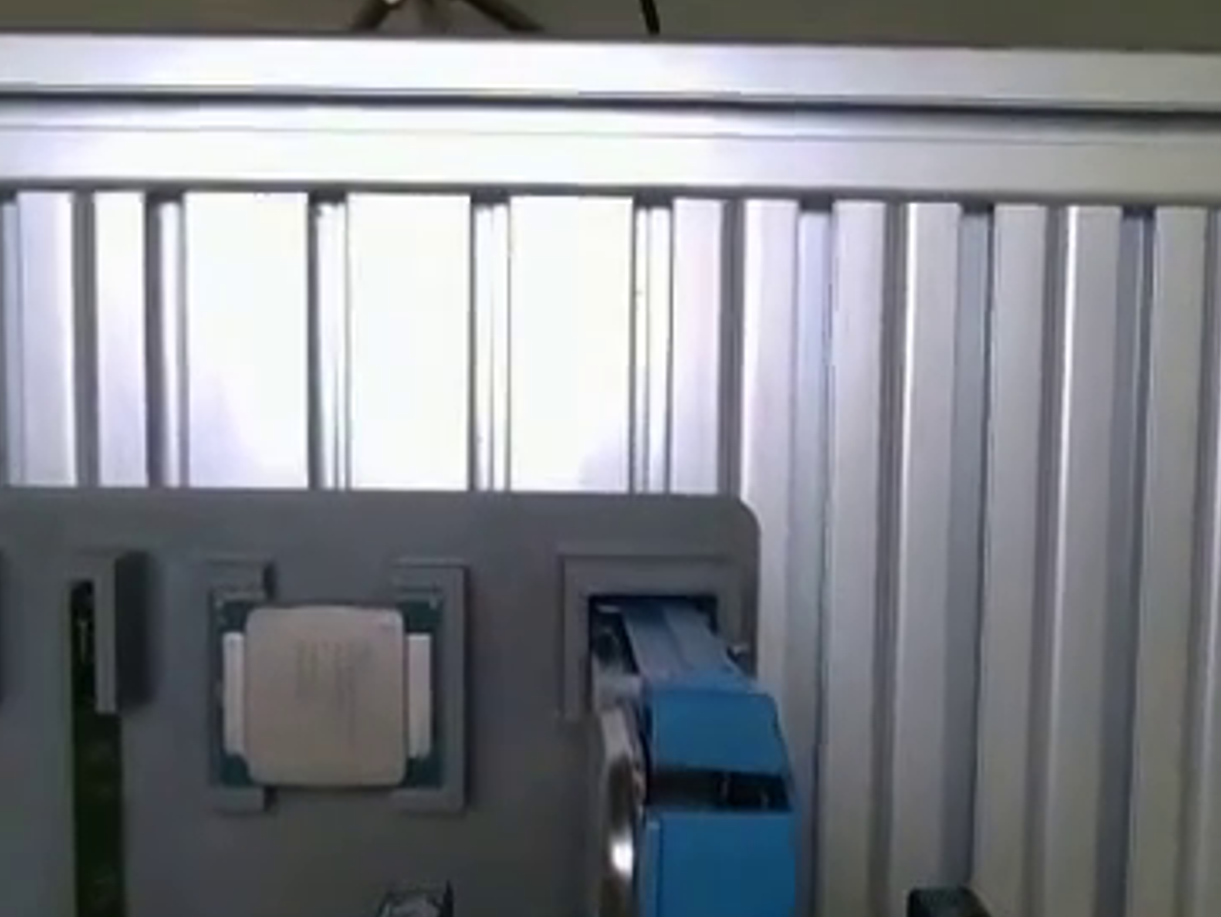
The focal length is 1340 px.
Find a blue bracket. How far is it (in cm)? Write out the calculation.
Location: (725, 813)
Opposite edges: (648, 809), (797, 796)
Apparent span = sqrt((797 - 648)^2 + (809 - 796)^2) = 150 px
Physical span: about 2.1 cm
Depth = focal length * physical span / apparent span = 1340 * 2.1 / 150 = 18.8 cm
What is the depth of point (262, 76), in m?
0.317
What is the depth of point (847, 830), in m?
0.336
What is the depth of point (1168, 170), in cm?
32.6
